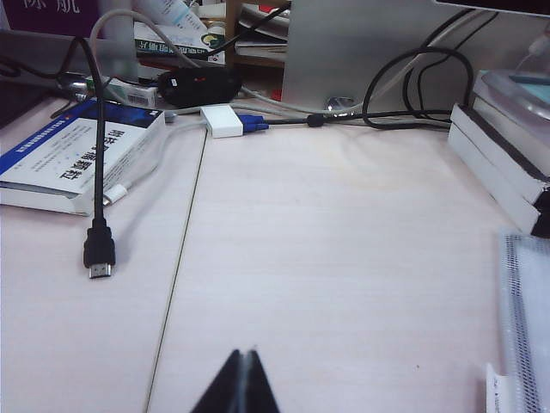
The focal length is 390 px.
Q1. What distance is the blue-white box seen at (78, 159) from the camera at? Use cm. Answer in JSON.
A1. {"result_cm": 35}

Q2. Which way is the file bag seen at (525, 309) from the fingertips, left or right, and how far? Use cm. Answer in JSON. Use signs: + is right.
A2. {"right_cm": 19}

Q3. Along the direction of approach, how far does the file bag seen at (525, 309) lie ahead of the tips? Use cm. Answer in JSON.
A3. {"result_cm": 16}

Q4. Identify whether the blue-white box seen at (78, 159) is left or right of the gripper in the image. Answer in JSON.
A4. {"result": "left"}

